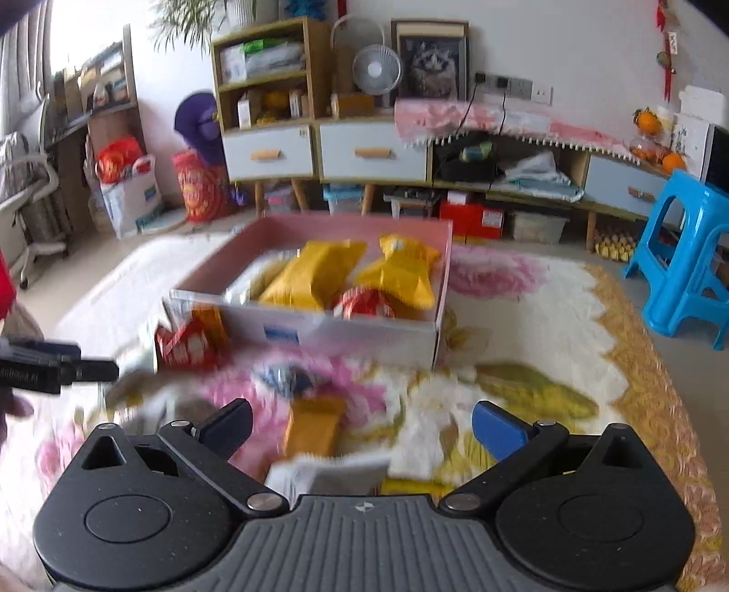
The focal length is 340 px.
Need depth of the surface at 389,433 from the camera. 22.1 centimetres.
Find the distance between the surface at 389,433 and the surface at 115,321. 35.5 centimetres.
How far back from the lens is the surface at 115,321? 33.8 centimetres.
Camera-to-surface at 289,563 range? 4.0 centimetres.
